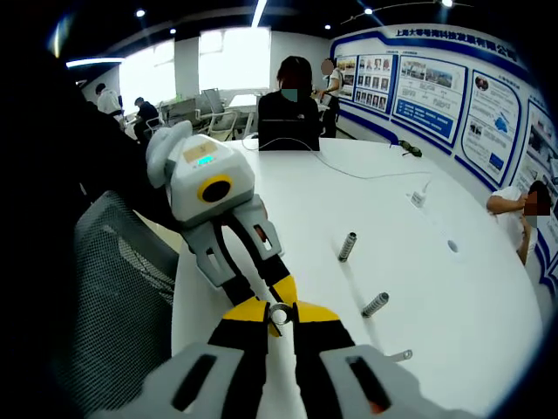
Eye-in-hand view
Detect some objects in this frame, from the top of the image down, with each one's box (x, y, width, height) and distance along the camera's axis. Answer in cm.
1. blue white poster board: [354, 55, 40, 58]; 218.5 cm
2. blue white poster board: [337, 56, 20, 44]; 271.5 cm
3. gray mesh chair: [203, 89, 45, 51]; 209.1 cm
4. gray mesh chair: [189, 93, 24, 41]; 311.2 cm
5. gray mesh chair: [144, 114, 20, 27]; 281.0 cm
6. black laptop: [258, 120, 62, 31]; 59.1 cm
7. black sunglasses: [398, 141, 24, 16]; 76.1 cm
8. white power adapter: [411, 179, 21, 29]; 39.9 cm

